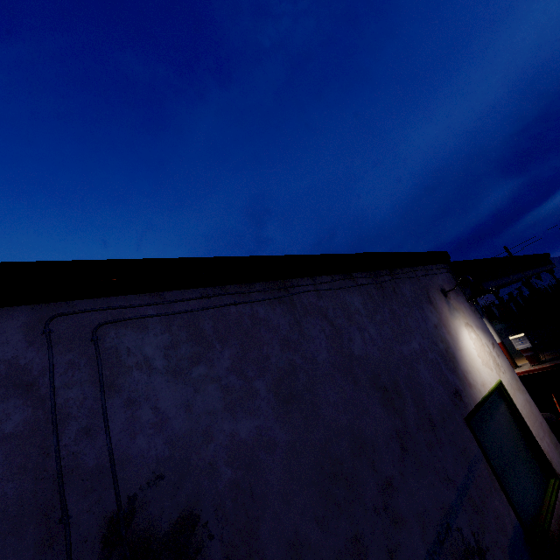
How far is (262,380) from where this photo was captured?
2.37 metres

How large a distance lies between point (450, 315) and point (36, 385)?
18.1 ft

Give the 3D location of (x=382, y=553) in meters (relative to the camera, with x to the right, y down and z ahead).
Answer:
(0.82, 2.19, 2.24)

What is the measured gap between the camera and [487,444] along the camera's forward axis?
3.82m

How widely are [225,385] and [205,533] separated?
0.86 meters

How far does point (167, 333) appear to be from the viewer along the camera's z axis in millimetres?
2115

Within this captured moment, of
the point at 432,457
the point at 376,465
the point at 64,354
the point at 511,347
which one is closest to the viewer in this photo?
the point at 64,354

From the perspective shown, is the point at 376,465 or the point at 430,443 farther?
the point at 430,443

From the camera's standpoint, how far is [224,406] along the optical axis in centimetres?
210

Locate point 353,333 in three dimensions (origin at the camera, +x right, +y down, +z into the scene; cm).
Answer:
(87, 63, 329)

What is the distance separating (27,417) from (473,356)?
5.63m

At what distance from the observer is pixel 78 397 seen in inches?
65.4

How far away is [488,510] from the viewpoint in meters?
3.15

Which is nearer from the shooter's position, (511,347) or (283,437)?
(283,437)

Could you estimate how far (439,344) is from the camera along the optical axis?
4262 millimetres

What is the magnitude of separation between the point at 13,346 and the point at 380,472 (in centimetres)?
299

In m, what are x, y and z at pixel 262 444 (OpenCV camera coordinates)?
(-0.14, 1.25, 2.12)

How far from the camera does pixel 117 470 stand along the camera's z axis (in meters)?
1.61

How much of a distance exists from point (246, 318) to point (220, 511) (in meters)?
1.37

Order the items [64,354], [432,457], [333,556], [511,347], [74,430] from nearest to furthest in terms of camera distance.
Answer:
[74,430] < [64,354] < [333,556] < [432,457] < [511,347]

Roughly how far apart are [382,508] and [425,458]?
0.88 meters

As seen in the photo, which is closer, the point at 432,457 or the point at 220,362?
the point at 220,362

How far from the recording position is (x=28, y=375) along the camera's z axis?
159cm
